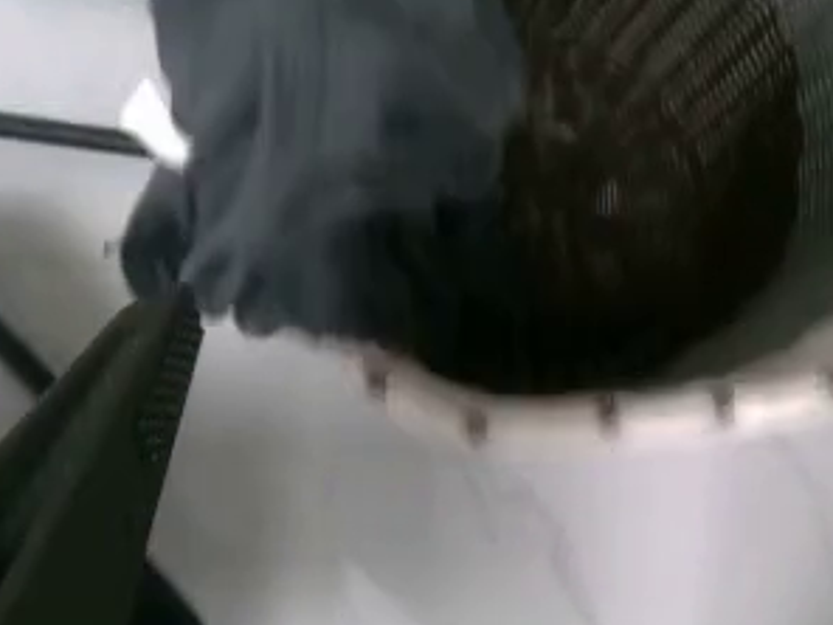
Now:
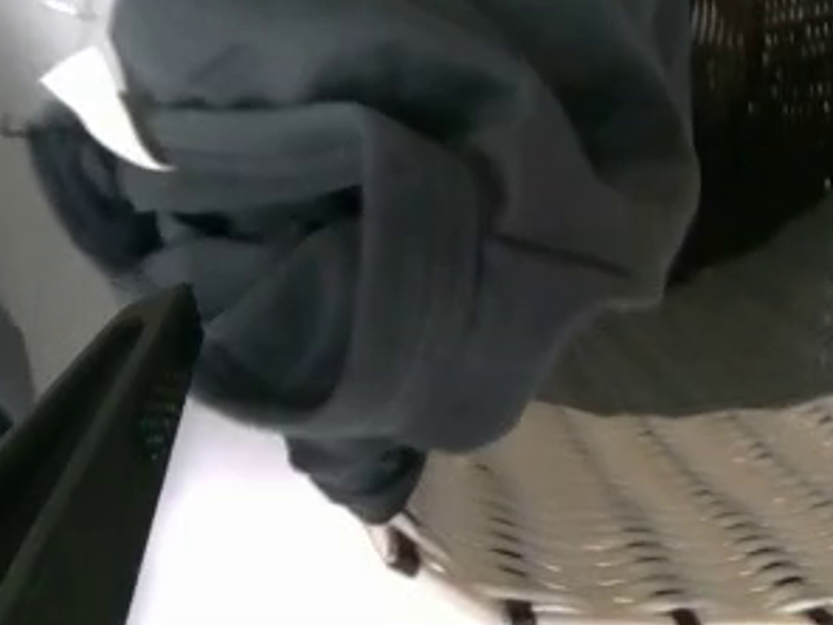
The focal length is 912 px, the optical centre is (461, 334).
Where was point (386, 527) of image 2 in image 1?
[364, 377]
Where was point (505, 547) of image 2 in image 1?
[468, 420]
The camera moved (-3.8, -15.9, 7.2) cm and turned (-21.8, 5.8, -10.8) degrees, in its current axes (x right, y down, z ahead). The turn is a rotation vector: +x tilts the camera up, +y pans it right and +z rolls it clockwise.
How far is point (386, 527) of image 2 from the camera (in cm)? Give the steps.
Match in image 1: (364, 377)
Lens distortion: small
Corrected for the turn = (364, 377) rotated by (21.8, -5.8, 10.8) degrees = (288, -13)
Parallax in y = -13 - 527 = -540 px
Pixels from centre = -13 - 334 = -347 px
Depth = (focal length × move down - pixels from centre × move ahead) / parallax = (912 × (-15.9) - (-347) × 7.2) / (-540) = (-14500.8 - (-2498.4)) / (-540) = -12002.4 / (-540) = 22.2 cm
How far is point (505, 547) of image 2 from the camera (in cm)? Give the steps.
Match in image 1: (468, 420)
Lens distortion: small
Corrected for the turn = (468, 420) rotated by (21.8, -5.8, 10.8) degrees = (390, 57)
Parallax in y = 57 - 547 = -490 px
Pixels from centre = 57 - 334 = -277 px
Depth = (focal length × move down - pixels from centre × move ahead) / parallax = (912 × (-15.9) - (-277) × 7.2) / (-490) = (-14500.8 - (-1994.4)) / (-490) = -12506.4 / (-490) = 25.5 cm
